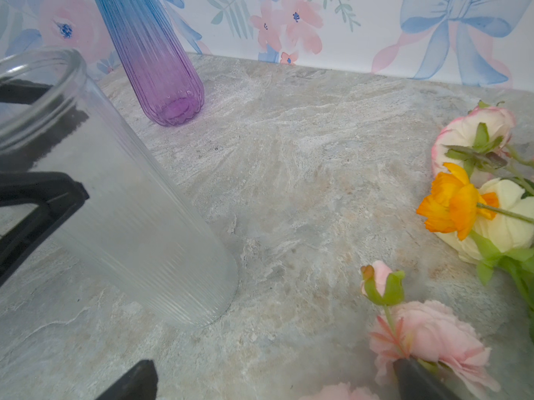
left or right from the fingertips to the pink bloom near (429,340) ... right
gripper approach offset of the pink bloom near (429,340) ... 5.2 cm
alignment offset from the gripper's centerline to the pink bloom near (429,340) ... 9.9 cm right; 4.5 cm down
